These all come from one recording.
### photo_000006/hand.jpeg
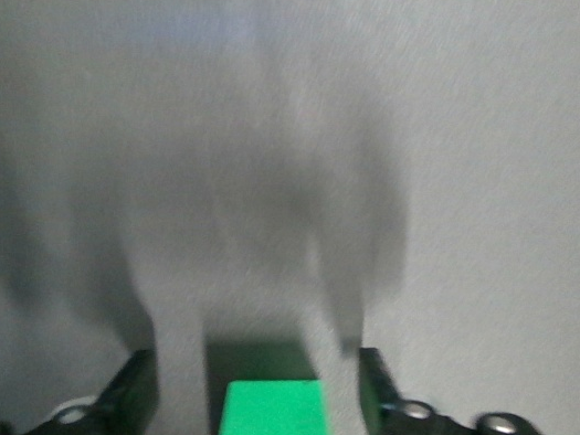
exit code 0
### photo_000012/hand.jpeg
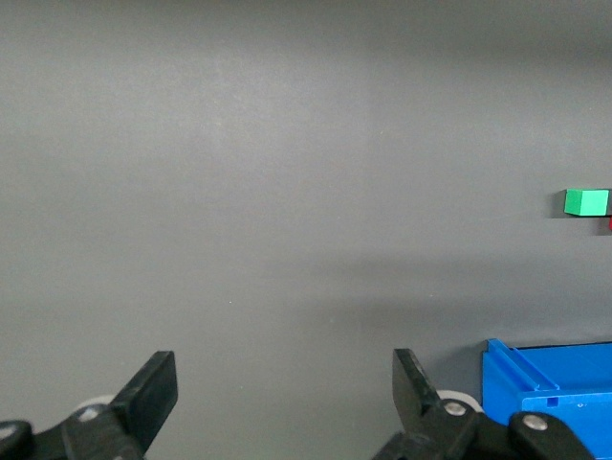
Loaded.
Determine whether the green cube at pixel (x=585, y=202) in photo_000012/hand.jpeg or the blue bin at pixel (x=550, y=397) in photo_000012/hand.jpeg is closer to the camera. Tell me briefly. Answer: The blue bin, it seems.
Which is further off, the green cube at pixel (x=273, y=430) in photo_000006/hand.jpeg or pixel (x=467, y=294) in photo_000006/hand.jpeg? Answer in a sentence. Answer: My answer is pixel (x=467, y=294) in photo_000006/hand.jpeg.
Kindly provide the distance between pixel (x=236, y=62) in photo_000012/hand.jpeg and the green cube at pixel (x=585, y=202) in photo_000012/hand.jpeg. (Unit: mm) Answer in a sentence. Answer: I'd say 536 mm.
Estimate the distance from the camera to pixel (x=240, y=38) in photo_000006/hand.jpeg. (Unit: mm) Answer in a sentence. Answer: Pixel (x=240, y=38) in photo_000006/hand.jpeg sits about 135 mm away.
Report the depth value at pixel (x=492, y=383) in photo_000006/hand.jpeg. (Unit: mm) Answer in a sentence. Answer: The camera is 173 mm from pixel (x=492, y=383) in photo_000006/hand.jpeg.
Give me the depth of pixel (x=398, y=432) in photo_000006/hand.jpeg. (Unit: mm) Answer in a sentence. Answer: It's about 102 mm away.
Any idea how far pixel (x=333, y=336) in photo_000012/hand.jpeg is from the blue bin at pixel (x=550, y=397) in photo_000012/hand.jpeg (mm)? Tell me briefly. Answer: Straight line: 290 mm.
